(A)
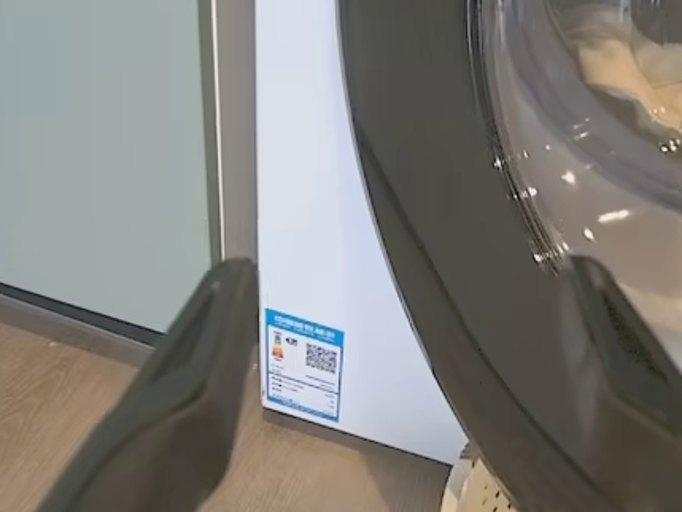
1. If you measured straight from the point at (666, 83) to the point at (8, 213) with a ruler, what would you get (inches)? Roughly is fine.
21
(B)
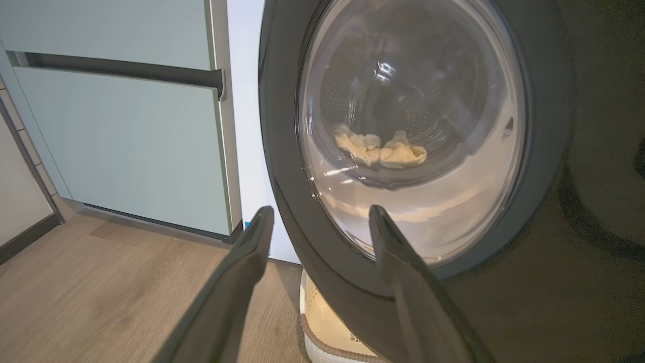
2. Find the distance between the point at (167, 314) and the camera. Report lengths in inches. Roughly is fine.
22
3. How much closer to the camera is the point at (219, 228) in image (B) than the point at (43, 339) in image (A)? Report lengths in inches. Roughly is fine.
7
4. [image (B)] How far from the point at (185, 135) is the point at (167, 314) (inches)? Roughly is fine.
17
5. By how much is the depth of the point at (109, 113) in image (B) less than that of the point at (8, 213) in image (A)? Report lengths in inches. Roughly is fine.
6
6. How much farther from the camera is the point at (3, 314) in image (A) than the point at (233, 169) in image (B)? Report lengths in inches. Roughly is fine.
12
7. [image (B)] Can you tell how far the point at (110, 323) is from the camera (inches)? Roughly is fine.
21
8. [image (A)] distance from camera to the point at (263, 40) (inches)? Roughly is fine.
19
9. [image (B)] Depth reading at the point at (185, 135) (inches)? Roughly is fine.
20
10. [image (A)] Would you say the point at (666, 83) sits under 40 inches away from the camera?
yes
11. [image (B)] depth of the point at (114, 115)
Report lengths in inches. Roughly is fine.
20
